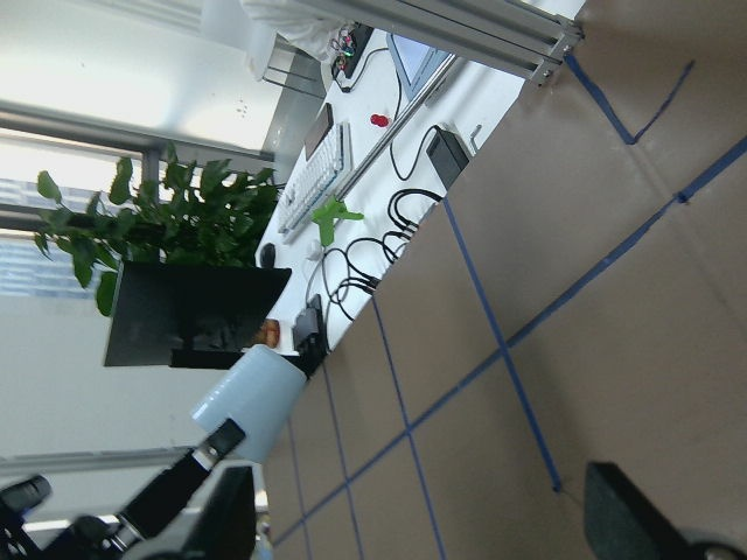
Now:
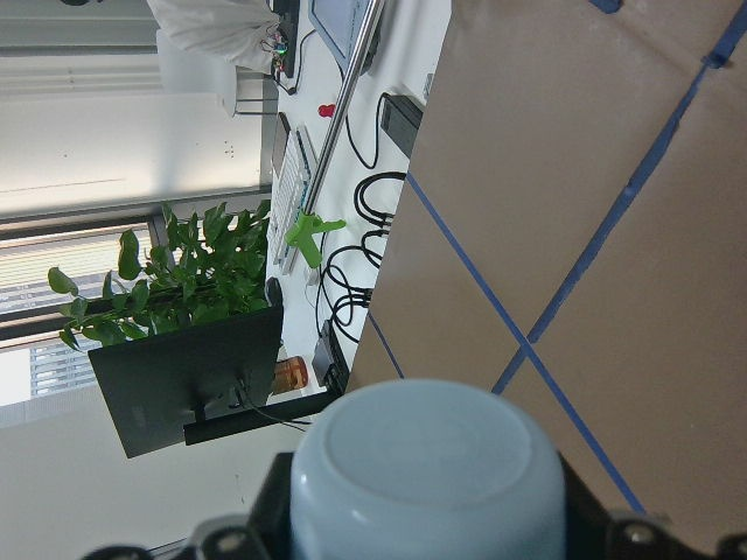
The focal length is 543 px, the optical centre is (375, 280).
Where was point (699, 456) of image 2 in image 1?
[603, 442]
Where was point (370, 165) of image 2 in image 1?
[403, 176]
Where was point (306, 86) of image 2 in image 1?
[361, 91]
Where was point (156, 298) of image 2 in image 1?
[137, 229]
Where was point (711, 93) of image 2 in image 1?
[673, 217]
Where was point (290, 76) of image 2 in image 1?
[348, 76]
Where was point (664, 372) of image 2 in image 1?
[595, 384]
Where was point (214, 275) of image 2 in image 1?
[198, 224]
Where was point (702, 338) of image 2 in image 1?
[625, 366]
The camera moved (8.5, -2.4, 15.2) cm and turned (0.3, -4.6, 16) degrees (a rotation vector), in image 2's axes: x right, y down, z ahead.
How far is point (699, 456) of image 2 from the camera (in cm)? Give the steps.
Match in image 1: (603, 442)
Lens distortion: small
With the camera's turn undone = (603, 442) rotated by (-0.3, 4.6, -16) degrees = (694, 373)
Disparity in y = 373 - 456 = -83 px
Pixels from centre = 373 - 280 = 93 px
Depth = (focal length * move down - pixels from centre * move ahead) / disparity = (543 * (-2.4) - 93 * 15.2) / (-83) = (-1303.2 - 1413.6) / (-83) = -2716.8 / (-83) = 32.7 cm
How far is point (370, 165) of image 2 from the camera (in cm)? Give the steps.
Match in image 1: (403, 176)
Lens distortion: small
With the camera's turn undone = (403, 176) rotated by (-0.3, 4.6, -16) degrees = (417, 169)
Disparity in x = 417 - 370 = 47 px
Pixels from centre = 417 - 375 = 42 px
Depth = (focal length * move right - pixels from centre * move ahead) / disparity = (543 * 8.5 - 42 * 15.2) / 47 = (4615.5 - 638.4) / 47 = 3977.1 / 47 = 84.6 cm
